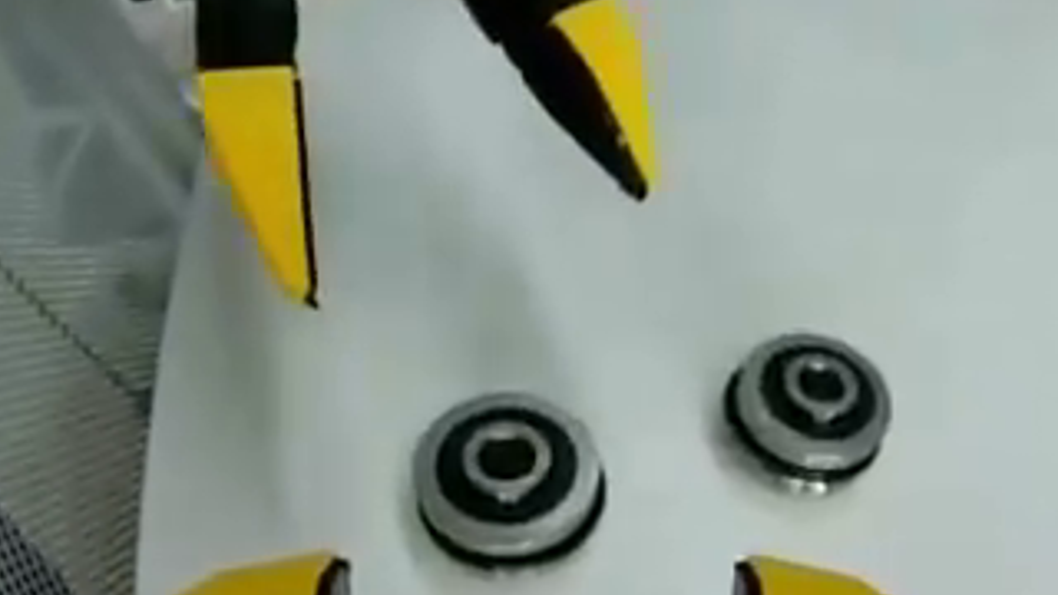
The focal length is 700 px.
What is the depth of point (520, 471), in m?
0.146
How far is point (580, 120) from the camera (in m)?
0.166
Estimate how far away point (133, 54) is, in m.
0.287
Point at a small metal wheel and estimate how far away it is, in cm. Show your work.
Pixel: (504, 471)
Edge pixels: (414, 480), (603, 480)
Size in pixels = 603 − 414 = 189 px
Real size ≈ 4.2 cm
Distance = focal length × real size ÷ size in pixels = 700 × 4.2 ÷ 189 = 15.6 cm
